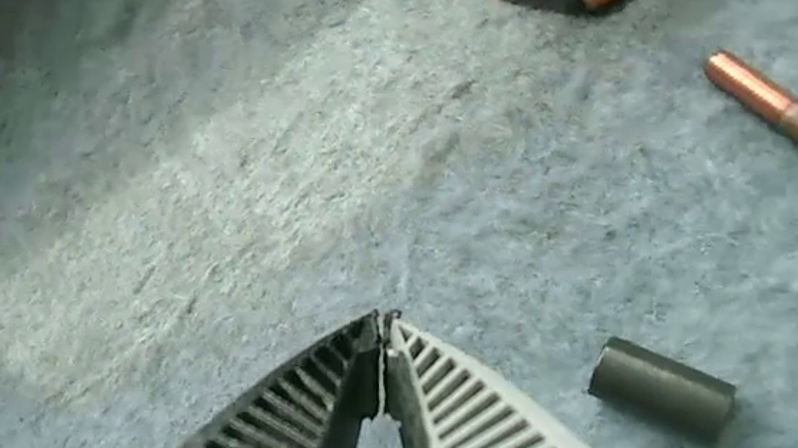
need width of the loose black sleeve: Roughly 0.016 meters.
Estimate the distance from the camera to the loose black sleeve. Roughly 0.170 meters from the viewpoint.
